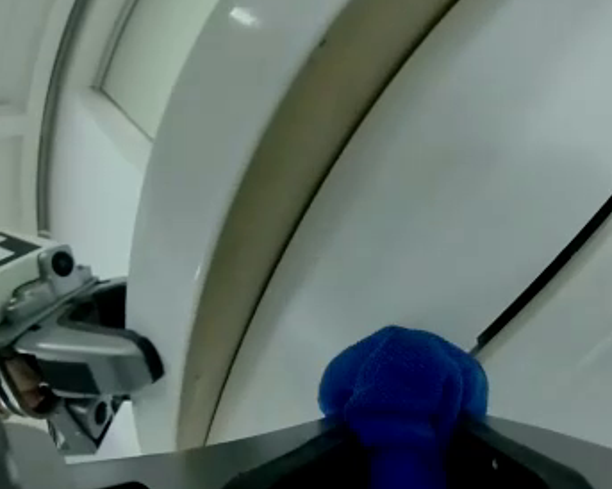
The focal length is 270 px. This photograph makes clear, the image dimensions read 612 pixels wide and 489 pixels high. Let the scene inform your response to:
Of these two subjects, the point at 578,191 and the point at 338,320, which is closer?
the point at 578,191

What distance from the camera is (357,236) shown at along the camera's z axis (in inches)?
4.12

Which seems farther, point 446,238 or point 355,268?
point 355,268

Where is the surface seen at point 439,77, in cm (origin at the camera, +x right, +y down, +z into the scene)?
(4.1, -5.9, 7.8)

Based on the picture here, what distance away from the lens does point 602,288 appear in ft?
0.188

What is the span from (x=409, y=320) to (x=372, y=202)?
4.9 cm

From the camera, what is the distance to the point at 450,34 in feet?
0.242

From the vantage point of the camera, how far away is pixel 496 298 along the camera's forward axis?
3.17 inches

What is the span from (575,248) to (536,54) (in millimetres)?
71

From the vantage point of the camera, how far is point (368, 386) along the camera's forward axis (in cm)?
8.1

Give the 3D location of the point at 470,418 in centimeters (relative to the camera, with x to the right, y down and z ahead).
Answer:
(5.3, 6.1, 7.0)

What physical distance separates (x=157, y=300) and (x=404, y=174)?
0.644ft

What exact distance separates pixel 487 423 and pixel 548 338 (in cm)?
4.3

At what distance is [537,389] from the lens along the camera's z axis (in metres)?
0.076

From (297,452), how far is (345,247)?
74mm

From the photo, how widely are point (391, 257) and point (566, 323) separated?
7.5cm

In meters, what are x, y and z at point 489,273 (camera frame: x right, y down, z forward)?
(0.065, 0.009, 0.081)

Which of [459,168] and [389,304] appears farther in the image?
[389,304]

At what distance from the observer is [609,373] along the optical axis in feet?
0.195

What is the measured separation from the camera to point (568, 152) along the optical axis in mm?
60

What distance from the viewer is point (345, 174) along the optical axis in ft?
0.342
